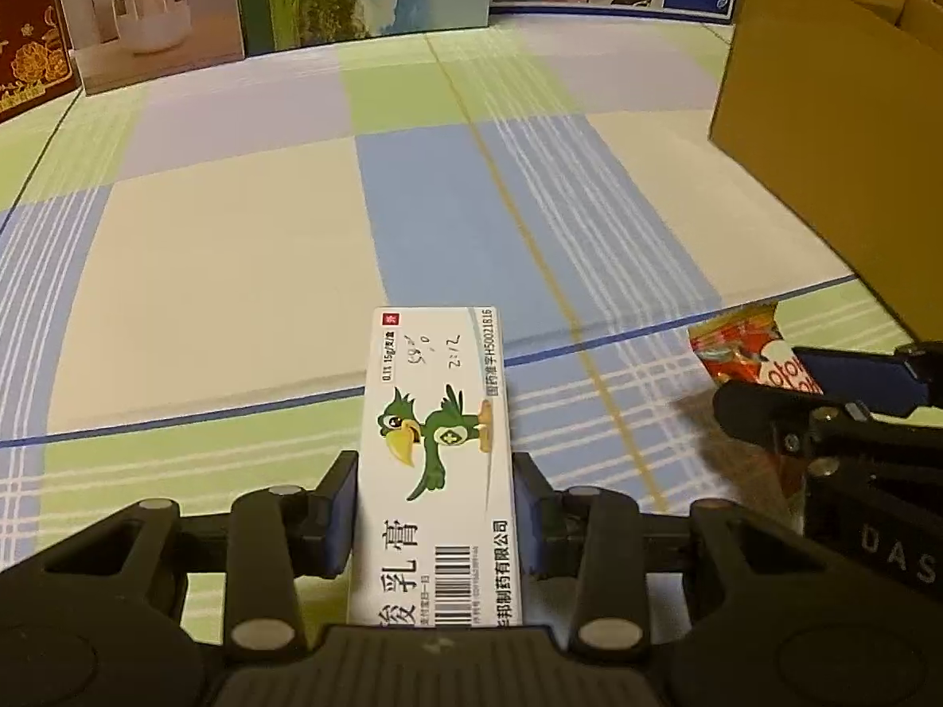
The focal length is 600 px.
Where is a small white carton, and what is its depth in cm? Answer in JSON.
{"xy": [433, 561], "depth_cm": 12.8}
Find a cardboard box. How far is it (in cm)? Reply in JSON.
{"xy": [905, 137], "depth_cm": 20.5}
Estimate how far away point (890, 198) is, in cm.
22.6
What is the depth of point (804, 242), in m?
0.281
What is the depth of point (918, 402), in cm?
13.2
